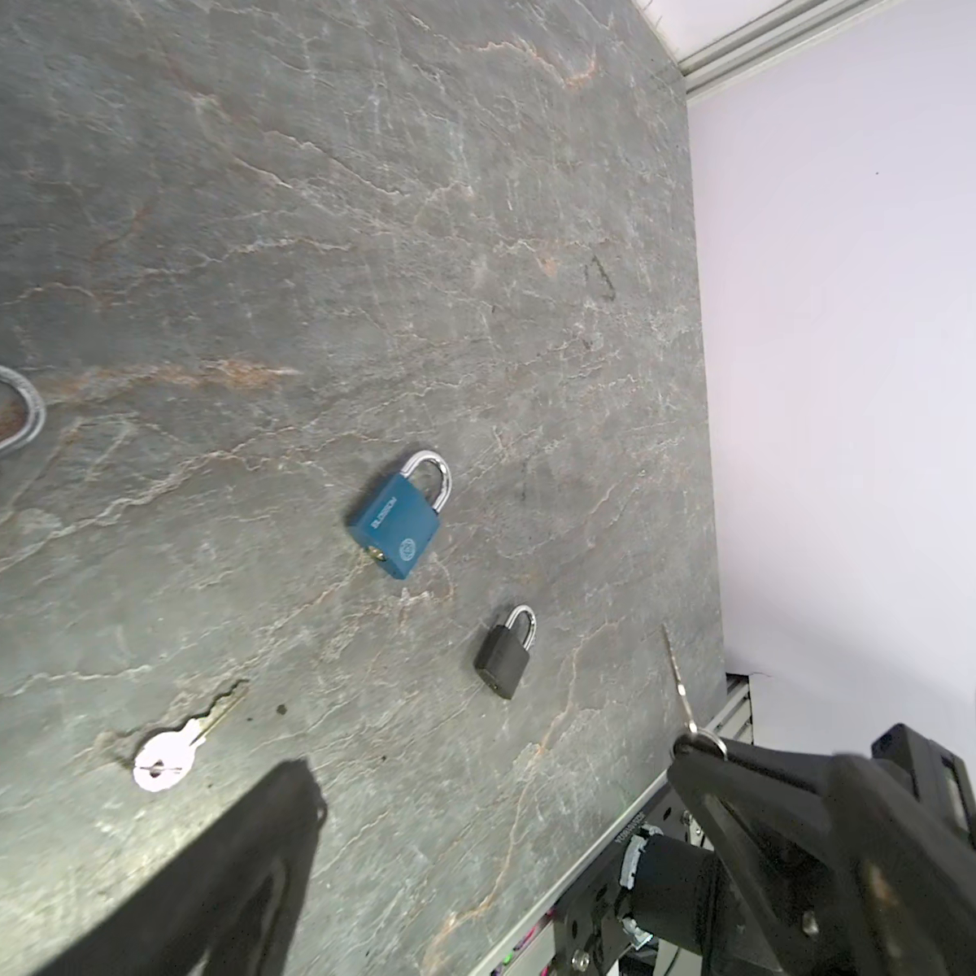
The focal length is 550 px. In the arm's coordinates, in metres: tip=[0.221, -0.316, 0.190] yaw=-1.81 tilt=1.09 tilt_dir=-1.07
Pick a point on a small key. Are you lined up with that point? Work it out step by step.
Small key: at (167, 754)
Going straight down, the gripper lands at: (144, 690)
Error right in the image ≈ 0.010 m
Error up in the image ≈ -0.022 m
Image right, in the arm's axes = (cos(yaw), sin(yaw)) = (cos(-1.81), sin(-1.81)) = (-0.237, -0.972)
Image up, in the arm's axes = (-sin(yaw), cos(yaw)) = (0.972, -0.237)
Move = error right × image right + error up × image up = 0.010 × (-0.237, -0.972) + (-0.022) × (0.972, -0.237) = (-0.024, -0.005) m
Target = tip + move = (0.221, -0.316) + (-0.024, -0.005) = (0.197, -0.321) m
Distance to move = √((-0.024)² + (-0.005)²) = 0.025 m
Lined up (within 0.02 m)? 0.025 ≥ 0.02, so no
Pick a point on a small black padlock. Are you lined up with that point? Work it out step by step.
Small black padlock: at (504, 655)
Going straight down, the gripper lands at: (144, 690)
Error right in the image ≈ 0.176 m
Error up in the image ≈ -0.005 m, ignoring height (the point only appears above the landing spot because of the viewpoint)
Image right, in the arm's axes = (cos(yaw), sin(yaw)) = (cos(-1.81), sin(-1.81)) = (-0.237, -0.972)
Image up, in the arm's axes = (-sin(yaw), cos(yaw)) = (0.972, -0.237)
Move = error right × image right + error up × image up = 0.176 × (-0.237, -0.972) + (-0.005) × (0.972, -0.237) = (-0.047, -0.170) m
Target = tip + move = (0.221, -0.316) + (-0.047, -0.170) = (0.174, -0.486) m
Distance to move = √((-0.047)² + (-0.170)²) = 0.176 m
Lined up (within 0.02 m)? 0.176 ≥ 0.02, so no
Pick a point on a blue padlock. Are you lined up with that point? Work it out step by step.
Blue padlock: at (396, 523)
Going straight down, the gripper lands at: (144, 690)
Error right in the image ≈ 0.090 m
Error up in the image ≈ 0.061 m
Image right, in the arm's axes = (cos(yaw), sin(yaw)) = (cos(-1.81), sin(-1.81)) = (-0.237, -0.972)
Image up, in the arm's axes = (-sin(yaw), cos(yaw)) = (0.972, -0.237)
Move = error right × image right + error up × image up = 0.090 × (-0.237, -0.972) + 0.061 × (0.972, -0.237) = (0.038, -0.102) m
Target = tip + move = (0.221, -0.316) + (0.038, -0.102) = (0.259, -0.418) m
Distance to move = √(0.038² + (-0.102)²) = 0.109 m
Lined up (within 0.02 m)? 0.109 ≥ 0.02, so no
